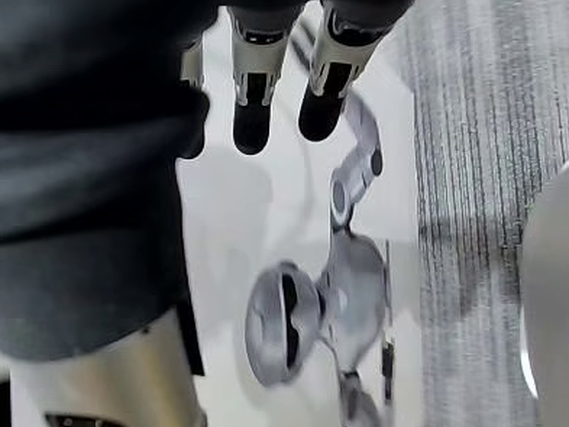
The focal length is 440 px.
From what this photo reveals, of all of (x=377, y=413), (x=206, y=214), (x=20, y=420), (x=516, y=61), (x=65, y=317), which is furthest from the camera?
(x=516, y=61)

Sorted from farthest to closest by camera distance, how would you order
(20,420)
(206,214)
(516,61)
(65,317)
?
(516,61) > (206,214) > (20,420) > (65,317)

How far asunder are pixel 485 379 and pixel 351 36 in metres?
0.551

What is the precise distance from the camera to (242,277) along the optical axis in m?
0.244

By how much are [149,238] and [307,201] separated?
0.843 ft

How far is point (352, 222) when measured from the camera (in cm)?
39.2

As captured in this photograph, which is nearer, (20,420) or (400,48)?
(20,420)

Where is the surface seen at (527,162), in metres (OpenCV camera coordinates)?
(0.269, -0.056, 0.533)

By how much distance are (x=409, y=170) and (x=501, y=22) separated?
19.1cm

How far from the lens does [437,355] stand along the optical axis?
583 mm

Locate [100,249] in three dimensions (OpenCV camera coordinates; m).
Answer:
(-0.026, 0.005, 0.059)

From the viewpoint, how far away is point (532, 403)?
1.757ft

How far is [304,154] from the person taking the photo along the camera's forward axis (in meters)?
0.319

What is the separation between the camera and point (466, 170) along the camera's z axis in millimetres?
562

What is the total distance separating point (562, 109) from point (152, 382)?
0.565 meters

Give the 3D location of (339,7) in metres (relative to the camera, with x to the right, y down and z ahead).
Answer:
(0.010, -0.040, 0.087)

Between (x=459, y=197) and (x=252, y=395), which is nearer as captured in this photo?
(x=252, y=395)

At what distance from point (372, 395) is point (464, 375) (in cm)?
19.9

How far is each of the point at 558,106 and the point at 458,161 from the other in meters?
0.110

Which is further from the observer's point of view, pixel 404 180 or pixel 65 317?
pixel 404 180

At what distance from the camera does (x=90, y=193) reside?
5.4 centimetres

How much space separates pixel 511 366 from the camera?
1.786 feet

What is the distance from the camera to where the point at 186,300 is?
0.079 meters
